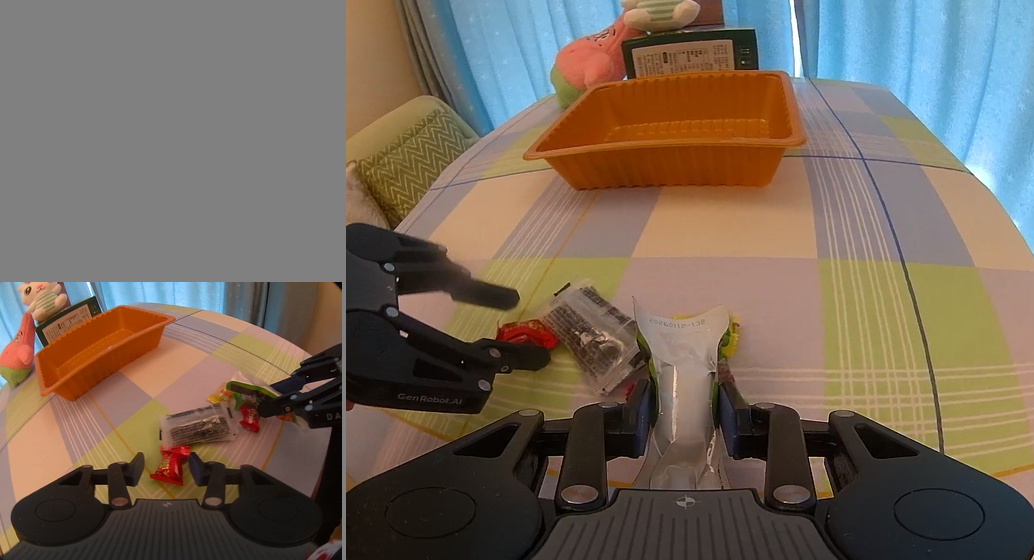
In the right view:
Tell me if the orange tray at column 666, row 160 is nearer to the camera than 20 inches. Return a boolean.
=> true
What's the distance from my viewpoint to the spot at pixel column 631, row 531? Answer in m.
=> 0.046
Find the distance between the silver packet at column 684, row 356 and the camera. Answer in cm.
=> 13.7
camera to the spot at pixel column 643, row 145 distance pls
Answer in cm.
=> 29.7
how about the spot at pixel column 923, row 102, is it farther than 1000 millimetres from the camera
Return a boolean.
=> false
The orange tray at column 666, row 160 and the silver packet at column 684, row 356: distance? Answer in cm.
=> 23.3
